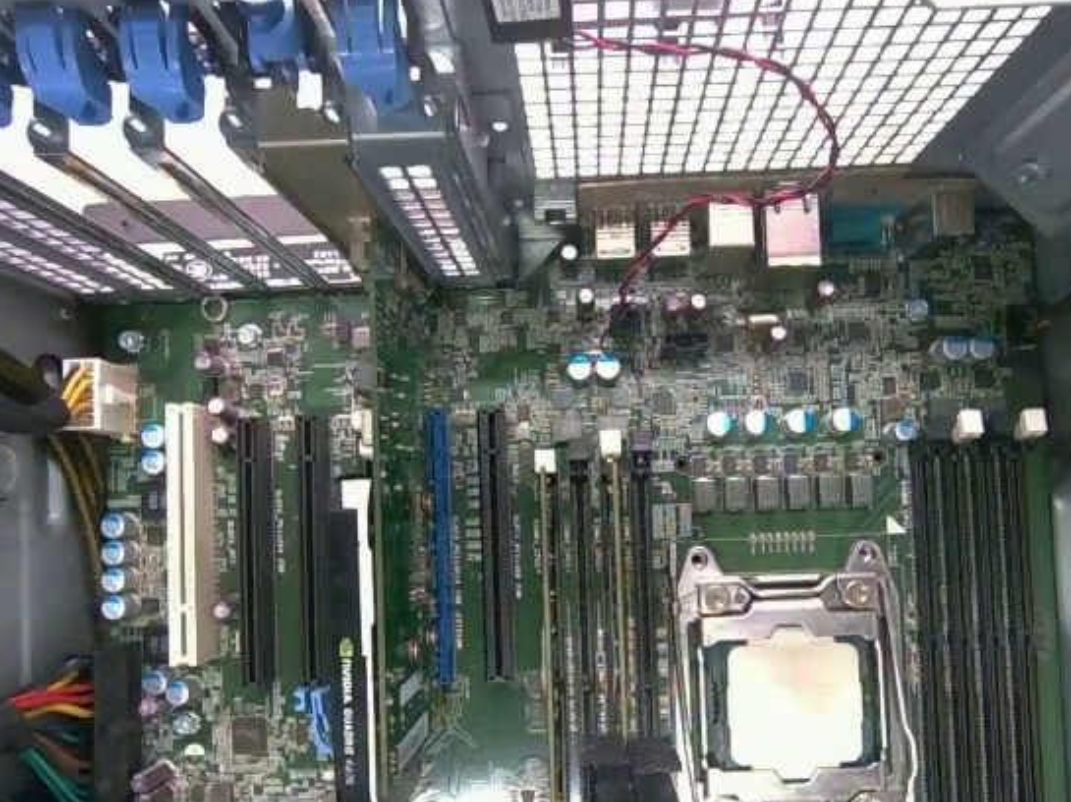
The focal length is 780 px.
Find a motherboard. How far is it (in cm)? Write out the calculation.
Position in the image: (509, 529)
Opposite edges: (107, 599), (1048, 532)
Size in the image = √((1048 − 107)² + (599 − 532)²) = 943 px
True size ≈ 31.8 cm
Depth = focal length × true size / size in the image = 780 × 31.8 / 943 = 26.3 cm
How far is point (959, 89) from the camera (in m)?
0.188
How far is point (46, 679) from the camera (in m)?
0.239
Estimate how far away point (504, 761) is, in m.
0.262
